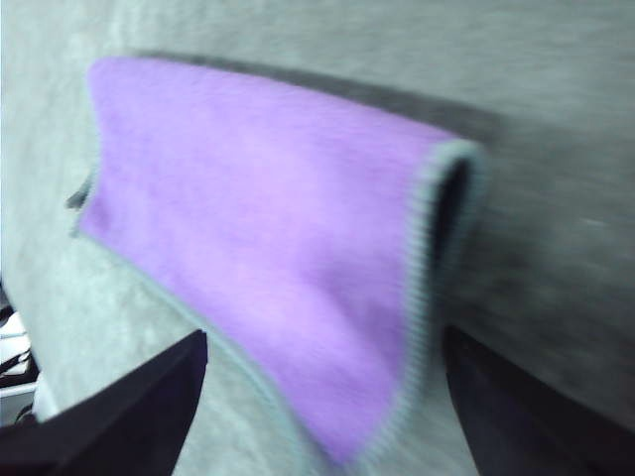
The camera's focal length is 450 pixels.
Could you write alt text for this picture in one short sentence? A purple cloth with a grey-green edge lies partly folded on a grey surface, with two dark gripper fingers in front.
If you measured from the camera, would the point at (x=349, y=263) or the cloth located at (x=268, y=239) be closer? point at (x=349, y=263)
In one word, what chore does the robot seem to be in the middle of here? Folding
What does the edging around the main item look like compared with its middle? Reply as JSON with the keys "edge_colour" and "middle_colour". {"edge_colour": "grey-green", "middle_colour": "purple"}
